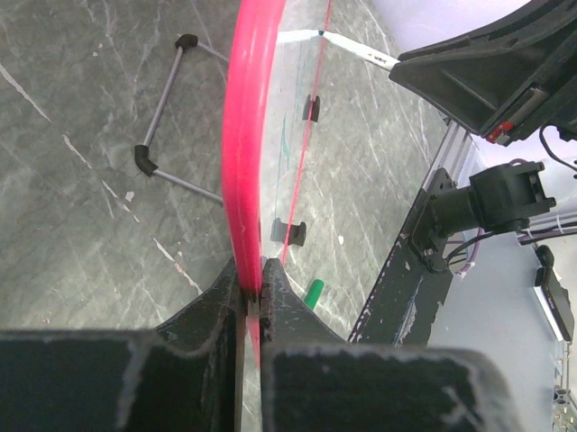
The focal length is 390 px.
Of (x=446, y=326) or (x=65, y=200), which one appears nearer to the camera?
(x=65, y=200)

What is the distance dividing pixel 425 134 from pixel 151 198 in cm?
52.2

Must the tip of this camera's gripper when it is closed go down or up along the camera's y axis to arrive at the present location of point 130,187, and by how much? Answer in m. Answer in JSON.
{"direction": "up", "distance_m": 0.041}

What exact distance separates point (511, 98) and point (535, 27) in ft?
0.142

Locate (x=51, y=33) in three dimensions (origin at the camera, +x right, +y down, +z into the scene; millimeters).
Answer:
(-182, -140, 289)

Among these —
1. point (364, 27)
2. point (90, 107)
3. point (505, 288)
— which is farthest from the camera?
point (505, 288)

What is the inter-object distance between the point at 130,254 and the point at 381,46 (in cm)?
56.0

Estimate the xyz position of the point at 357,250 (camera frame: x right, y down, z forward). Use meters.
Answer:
(0.082, 0.042, 0.471)

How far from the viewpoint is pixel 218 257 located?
338 mm

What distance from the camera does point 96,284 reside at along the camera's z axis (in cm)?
26.6

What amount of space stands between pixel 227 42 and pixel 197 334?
40.0 centimetres

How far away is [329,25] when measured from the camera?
0.565 meters

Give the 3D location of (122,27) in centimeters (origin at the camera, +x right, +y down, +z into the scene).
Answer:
(-14.5, -16.4, 33.1)

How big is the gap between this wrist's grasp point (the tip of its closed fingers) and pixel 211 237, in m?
0.198

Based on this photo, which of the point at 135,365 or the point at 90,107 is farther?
the point at 90,107

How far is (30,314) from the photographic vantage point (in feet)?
0.773

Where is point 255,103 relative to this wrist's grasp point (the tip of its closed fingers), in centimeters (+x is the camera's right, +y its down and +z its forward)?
(0.6, -4.0, -7.4)

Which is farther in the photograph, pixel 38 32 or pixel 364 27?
pixel 364 27

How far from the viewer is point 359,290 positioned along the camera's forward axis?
0.454 meters

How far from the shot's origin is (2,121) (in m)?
0.252

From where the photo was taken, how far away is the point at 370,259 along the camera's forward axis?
48.3cm

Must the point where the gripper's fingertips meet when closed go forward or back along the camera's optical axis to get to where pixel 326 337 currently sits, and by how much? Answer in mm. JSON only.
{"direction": "back", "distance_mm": 72}

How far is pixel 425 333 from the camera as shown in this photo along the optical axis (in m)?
0.511

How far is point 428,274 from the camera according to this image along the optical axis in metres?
0.558

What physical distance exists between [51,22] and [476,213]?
53.2 centimetres

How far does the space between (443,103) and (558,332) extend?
2.557 feet

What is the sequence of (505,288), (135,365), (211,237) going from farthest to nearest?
(505,288) > (211,237) > (135,365)
